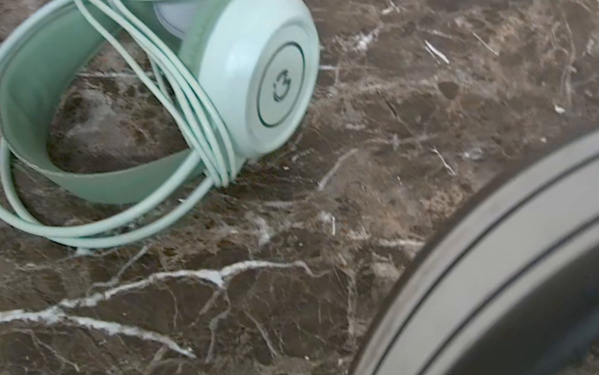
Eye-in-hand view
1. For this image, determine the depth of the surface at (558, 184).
0.064 m
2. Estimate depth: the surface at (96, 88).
0.369 m
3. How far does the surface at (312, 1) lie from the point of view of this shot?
0.402 m
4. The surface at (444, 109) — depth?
0.347 m
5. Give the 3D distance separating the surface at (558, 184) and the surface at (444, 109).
0.297 m
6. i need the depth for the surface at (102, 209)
0.324 m
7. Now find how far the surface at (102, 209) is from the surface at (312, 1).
0.230 m
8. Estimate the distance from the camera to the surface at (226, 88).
0.261 m
